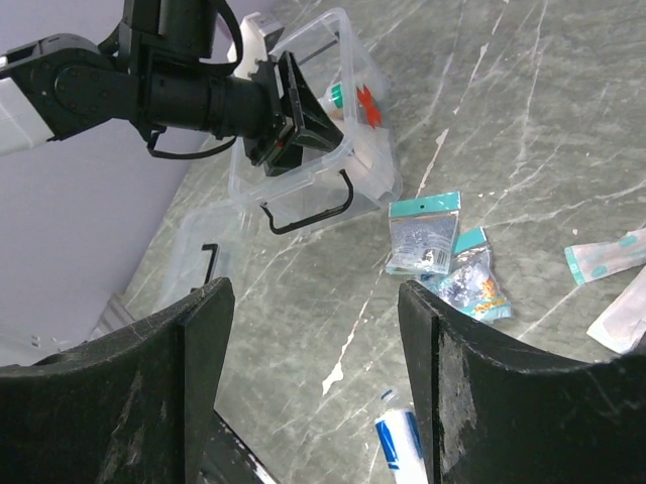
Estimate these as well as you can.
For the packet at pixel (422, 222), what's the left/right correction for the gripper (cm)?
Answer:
Should be 9.8 cm to the right.
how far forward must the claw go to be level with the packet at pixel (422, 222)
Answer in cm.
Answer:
I'd say 19.5 cm.
